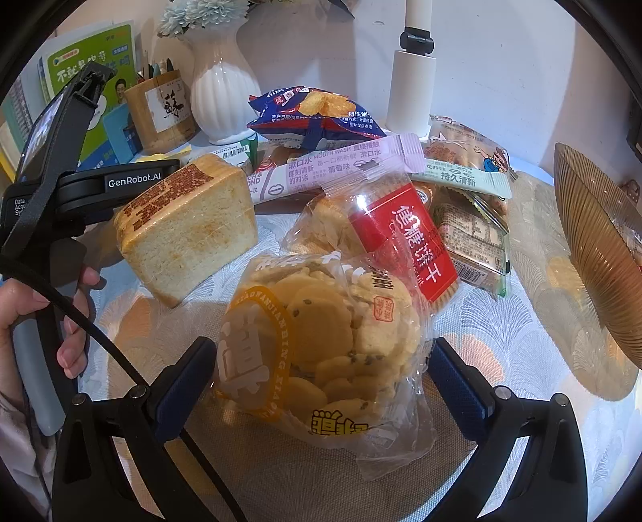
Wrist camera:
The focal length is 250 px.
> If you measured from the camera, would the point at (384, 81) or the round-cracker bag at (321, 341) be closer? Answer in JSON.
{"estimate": "round-cracker bag at (321, 341)"}
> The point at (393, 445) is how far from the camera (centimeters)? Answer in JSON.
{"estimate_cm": 7.4}
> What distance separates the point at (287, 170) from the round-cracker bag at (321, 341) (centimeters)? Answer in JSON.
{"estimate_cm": 10.8}
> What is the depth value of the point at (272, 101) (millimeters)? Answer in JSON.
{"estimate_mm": 152}
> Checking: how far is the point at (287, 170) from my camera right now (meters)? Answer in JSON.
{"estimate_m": 0.142}
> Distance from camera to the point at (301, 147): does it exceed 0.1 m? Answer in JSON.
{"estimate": true}
